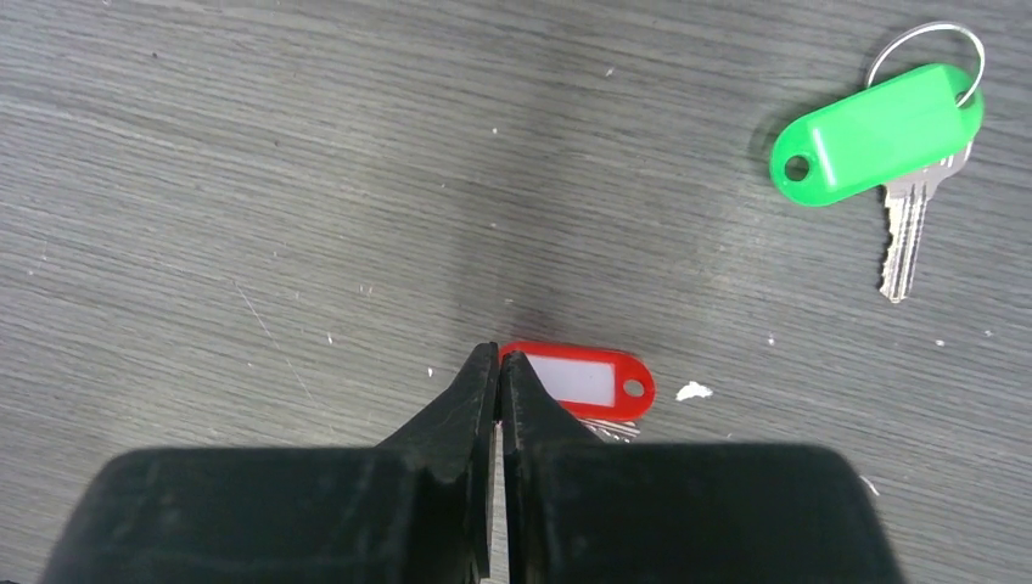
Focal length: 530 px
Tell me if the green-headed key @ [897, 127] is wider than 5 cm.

No.

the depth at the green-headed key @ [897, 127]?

120 mm.

